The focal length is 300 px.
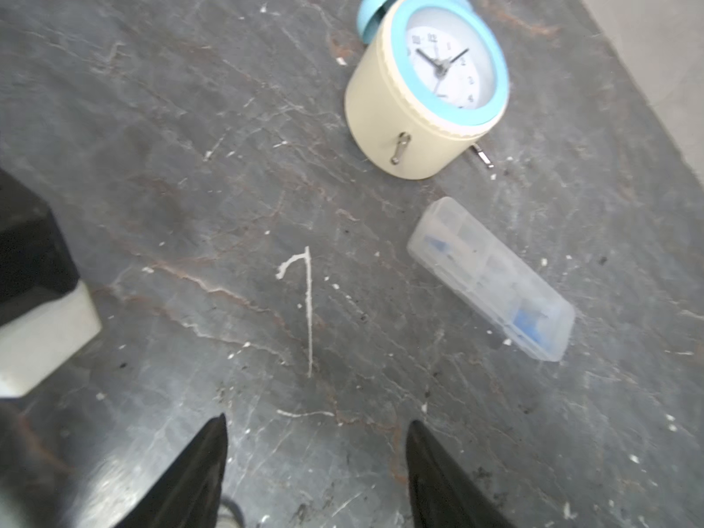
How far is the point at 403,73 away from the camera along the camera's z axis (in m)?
0.15

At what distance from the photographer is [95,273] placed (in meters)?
0.13

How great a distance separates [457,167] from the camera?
0.753 ft

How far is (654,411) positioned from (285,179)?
13.14 inches

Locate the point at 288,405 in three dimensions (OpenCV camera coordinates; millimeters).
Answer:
(-36, 73, 160)

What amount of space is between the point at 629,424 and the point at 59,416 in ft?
1.22

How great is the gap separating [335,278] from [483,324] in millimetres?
111

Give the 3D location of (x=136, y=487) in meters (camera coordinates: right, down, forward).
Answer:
(-0.101, 0.098, 0.128)

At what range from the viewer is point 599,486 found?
23.6 centimetres

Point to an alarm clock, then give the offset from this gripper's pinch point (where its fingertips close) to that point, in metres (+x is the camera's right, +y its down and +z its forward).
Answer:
(416, 115), offset (0.044, -0.121, 0.063)

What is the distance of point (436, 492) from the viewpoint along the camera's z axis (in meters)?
0.07

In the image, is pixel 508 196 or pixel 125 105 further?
pixel 508 196

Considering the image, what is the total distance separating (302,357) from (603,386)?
23.7 centimetres

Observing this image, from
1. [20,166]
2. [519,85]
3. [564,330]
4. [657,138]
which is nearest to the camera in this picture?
[20,166]

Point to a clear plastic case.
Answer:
(494,278)

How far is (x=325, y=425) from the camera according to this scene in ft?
0.55

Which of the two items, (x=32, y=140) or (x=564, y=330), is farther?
(x=564, y=330)

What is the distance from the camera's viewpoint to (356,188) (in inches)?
7.67

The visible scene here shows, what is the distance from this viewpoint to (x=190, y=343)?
14.5 cm
